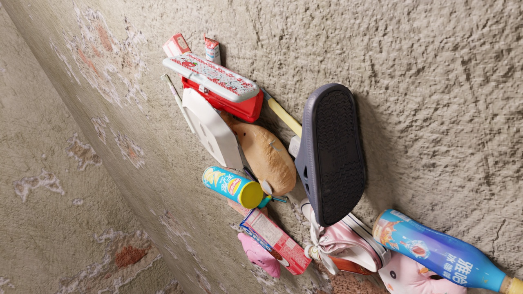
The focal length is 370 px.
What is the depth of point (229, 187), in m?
0.989
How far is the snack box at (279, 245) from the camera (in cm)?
100.0
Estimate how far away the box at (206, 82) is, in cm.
76.0
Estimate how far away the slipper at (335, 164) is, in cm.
64.4
